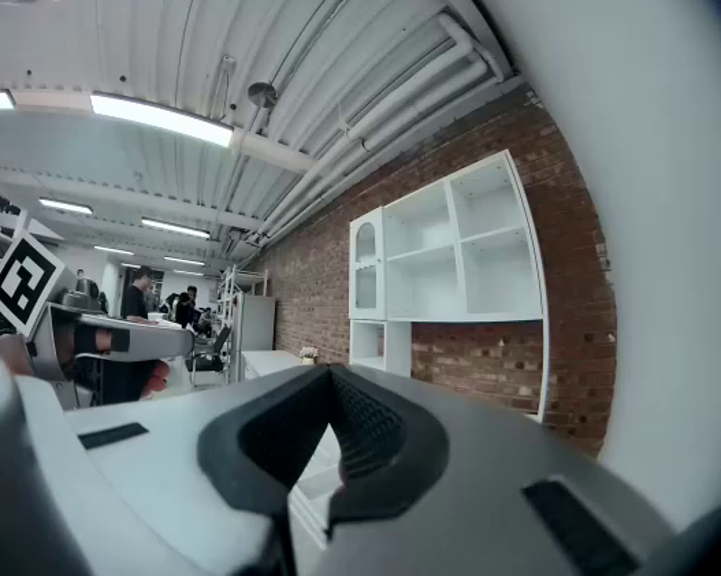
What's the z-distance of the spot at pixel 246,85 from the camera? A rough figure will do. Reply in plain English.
Around 1.0 m.
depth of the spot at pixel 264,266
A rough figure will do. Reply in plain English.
Its depth is about 3.7 m.
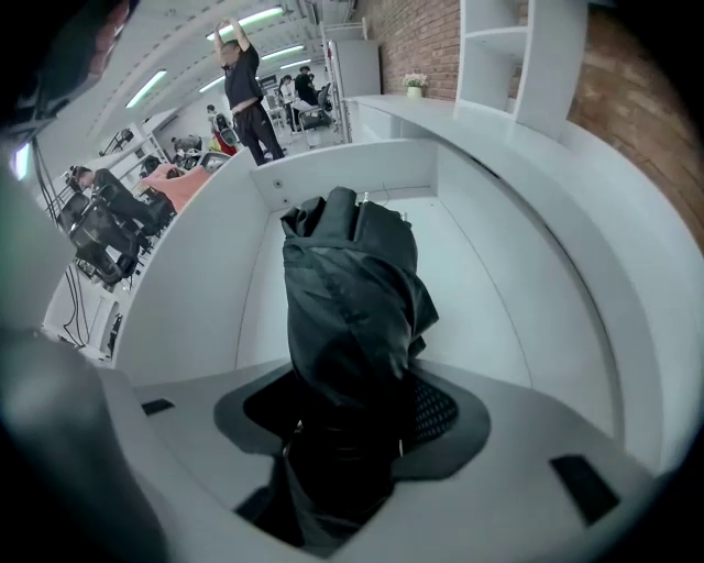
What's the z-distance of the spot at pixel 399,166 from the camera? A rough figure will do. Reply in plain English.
Around 0.2 m.
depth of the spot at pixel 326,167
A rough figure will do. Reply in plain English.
Its depth is about 0.2 m.
